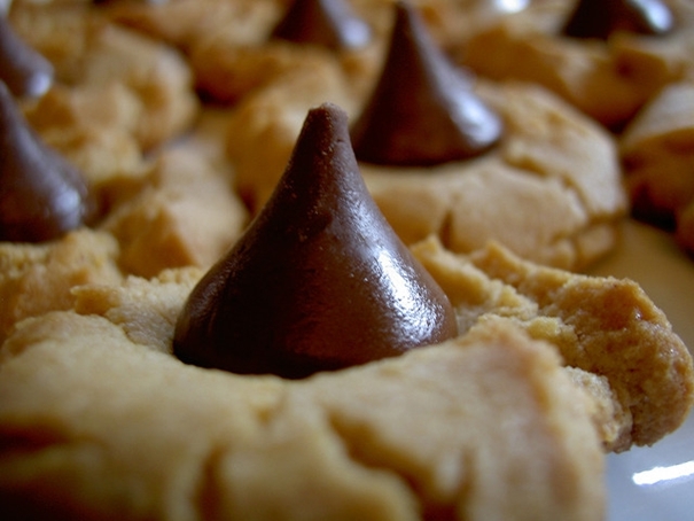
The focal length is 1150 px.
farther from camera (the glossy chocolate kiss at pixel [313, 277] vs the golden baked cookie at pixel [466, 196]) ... golden baked cookie
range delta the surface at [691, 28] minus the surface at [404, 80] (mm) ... 31
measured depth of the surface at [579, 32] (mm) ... 168
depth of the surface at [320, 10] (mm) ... 175
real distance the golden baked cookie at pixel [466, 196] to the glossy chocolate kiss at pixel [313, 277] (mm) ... 40
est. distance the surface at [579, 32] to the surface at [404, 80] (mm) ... 46
